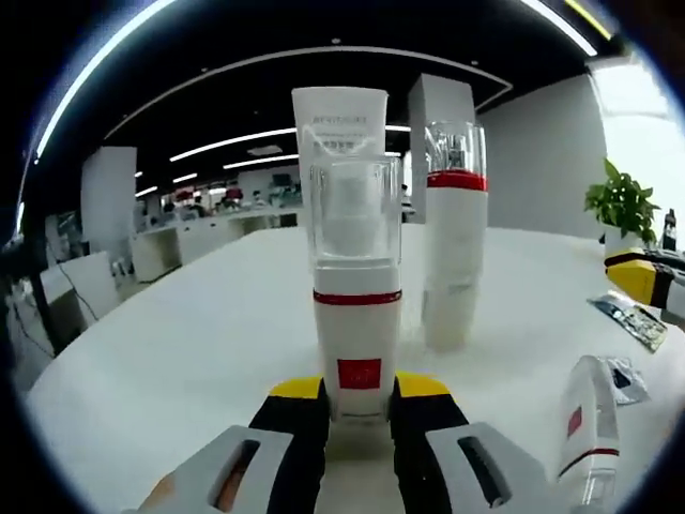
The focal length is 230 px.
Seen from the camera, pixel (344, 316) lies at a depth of 7.3 cm.
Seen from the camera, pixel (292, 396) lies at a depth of 8.0 cm.
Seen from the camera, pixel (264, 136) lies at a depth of 389.8 cm.
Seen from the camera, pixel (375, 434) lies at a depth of 9.5 cm.
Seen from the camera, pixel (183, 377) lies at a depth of 12.0 cm.
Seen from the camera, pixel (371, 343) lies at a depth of 7.5 cm.
